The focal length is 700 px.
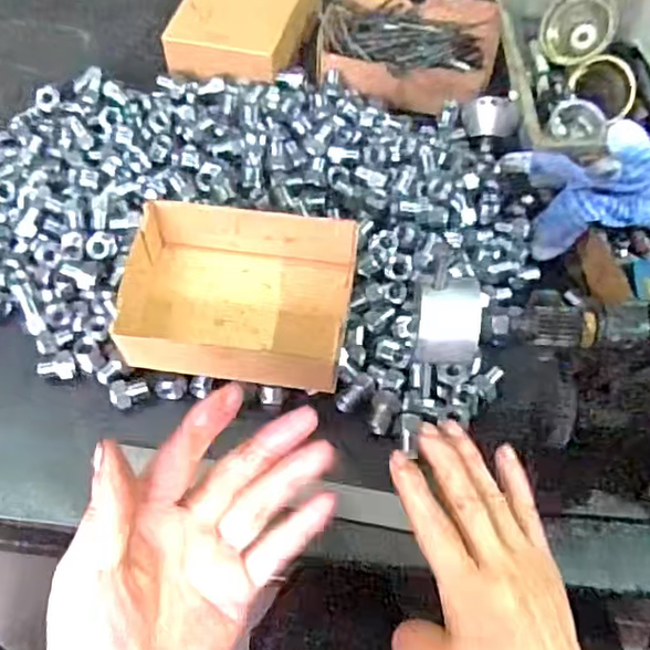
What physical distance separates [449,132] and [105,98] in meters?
0.336

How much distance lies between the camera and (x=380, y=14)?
29.59 inches

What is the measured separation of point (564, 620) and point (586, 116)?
463 mm

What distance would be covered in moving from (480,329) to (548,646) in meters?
0.258

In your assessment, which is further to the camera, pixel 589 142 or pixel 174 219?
pixel 589 142

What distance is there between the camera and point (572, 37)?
772 mm

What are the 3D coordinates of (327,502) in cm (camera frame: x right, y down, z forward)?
(0.1, 7.9, 30.3)

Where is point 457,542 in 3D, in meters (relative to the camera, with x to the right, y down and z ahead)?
(0.065, 0.109, 0.348)

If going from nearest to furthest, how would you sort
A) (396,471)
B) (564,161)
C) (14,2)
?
(396,471)
(564,161)
(14,2)

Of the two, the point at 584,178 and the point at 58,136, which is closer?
the point at 584,178

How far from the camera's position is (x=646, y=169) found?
57.3 cm

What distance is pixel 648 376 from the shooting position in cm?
40.1

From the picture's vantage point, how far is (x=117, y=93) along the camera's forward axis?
689 millimetres

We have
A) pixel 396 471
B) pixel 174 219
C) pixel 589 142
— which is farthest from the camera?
pixel 589 142

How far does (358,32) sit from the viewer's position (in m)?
0.744

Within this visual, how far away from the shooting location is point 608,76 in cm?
69.0

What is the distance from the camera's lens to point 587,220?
0.589 m

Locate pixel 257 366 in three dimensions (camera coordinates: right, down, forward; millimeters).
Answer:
(-49, 30, 487)

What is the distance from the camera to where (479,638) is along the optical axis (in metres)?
0.329

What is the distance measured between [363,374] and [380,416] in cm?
3.4

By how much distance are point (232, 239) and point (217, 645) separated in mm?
323

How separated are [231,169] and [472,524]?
40.6 centimetres

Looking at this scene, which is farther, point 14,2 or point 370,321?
point 14,2
